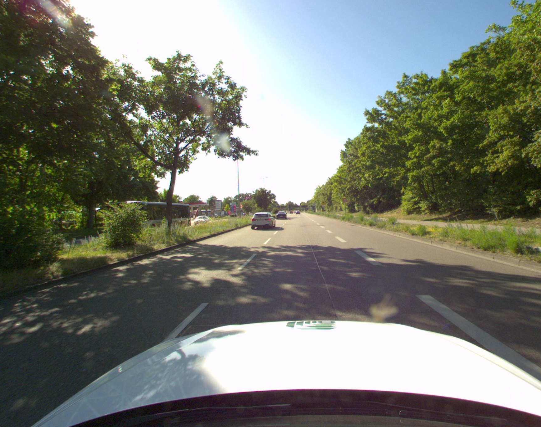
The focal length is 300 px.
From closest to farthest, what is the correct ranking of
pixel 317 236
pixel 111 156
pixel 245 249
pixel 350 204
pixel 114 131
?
pixel 114 131 → pixel 111 156 → pixel 245 249 → pixel 317 236 → pixel 350 204

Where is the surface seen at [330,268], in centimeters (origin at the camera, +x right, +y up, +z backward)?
(161, -140, -769)

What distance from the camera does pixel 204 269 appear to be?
8.37 metres

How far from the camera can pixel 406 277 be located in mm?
6282

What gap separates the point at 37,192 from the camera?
10562 mm

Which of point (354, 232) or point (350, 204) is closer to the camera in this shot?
point (354, 232)

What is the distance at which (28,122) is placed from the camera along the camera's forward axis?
697cm

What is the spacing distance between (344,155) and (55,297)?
48.0 m

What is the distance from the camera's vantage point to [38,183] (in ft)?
29.5

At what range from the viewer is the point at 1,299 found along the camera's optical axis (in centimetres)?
614

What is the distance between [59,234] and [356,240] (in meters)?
11.3

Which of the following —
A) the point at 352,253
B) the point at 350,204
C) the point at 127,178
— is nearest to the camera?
the point at 352,253

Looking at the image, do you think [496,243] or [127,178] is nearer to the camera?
[496,243]

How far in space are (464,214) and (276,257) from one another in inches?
628

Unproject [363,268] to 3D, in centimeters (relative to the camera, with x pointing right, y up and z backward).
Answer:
(244, -140, -757)

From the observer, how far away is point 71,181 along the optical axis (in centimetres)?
1017

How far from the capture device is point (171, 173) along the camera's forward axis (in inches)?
737

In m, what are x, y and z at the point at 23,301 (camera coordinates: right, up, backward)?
(-4.37, -1.56, -6.06)

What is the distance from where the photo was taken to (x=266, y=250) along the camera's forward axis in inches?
462

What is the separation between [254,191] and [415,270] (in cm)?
6209

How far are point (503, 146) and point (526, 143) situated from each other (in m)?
0.96

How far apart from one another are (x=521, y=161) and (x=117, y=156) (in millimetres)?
17577

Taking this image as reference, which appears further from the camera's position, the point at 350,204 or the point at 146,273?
the point at 350,204
